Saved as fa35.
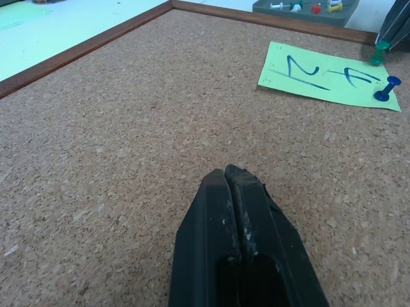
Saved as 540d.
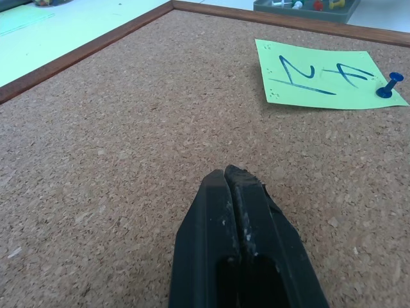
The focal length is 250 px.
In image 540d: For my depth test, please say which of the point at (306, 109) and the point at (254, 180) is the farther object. the point at (306, 109)
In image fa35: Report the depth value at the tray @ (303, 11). 25.1 cm
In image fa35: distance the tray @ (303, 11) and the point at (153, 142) 22.4 cm
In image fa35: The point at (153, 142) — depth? 12.7 cm
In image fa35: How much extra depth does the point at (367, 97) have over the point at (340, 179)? 3.6 cm
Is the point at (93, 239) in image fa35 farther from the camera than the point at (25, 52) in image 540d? no
